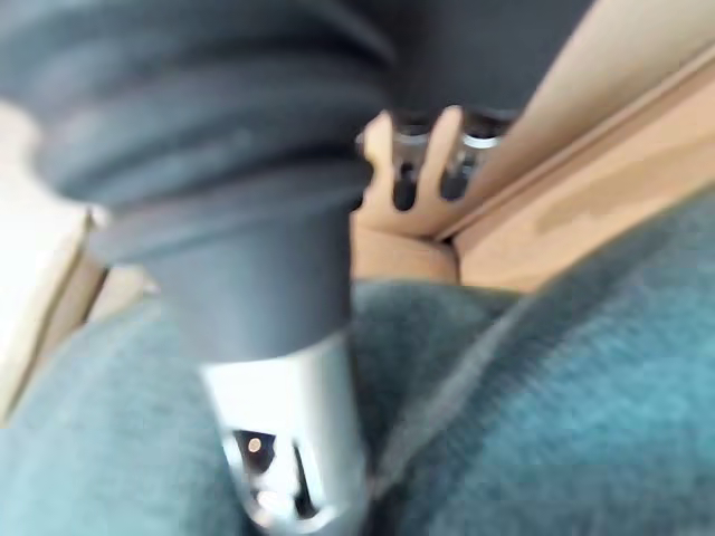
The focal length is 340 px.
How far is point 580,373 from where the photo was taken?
64 millimetres

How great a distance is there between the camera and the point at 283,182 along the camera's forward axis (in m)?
0.046

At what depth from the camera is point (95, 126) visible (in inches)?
1.68

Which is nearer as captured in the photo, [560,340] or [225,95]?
[225,95]

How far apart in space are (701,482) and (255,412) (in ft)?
0.227

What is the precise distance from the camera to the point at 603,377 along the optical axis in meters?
0.061

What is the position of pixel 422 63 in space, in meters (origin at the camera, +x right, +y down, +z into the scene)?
(0.013, -0.040, 0.062)

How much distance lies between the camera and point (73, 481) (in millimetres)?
89

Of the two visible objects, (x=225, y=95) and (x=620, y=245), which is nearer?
(x=225, y=95)

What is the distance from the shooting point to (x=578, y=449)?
61 mm

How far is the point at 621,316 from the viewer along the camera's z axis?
61mm

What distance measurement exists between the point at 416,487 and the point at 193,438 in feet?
0.166

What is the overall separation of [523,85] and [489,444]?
73 millimetres

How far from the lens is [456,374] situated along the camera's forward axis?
0.267ft

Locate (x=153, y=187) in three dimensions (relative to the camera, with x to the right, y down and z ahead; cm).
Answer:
(-2.7, -1.3, 4.7)

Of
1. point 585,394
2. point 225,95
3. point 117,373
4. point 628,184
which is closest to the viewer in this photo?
point 225,95

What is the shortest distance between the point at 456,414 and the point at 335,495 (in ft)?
0.102

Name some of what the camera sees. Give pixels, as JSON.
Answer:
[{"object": "smooth pale wood-look panel", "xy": [603, 168]}]
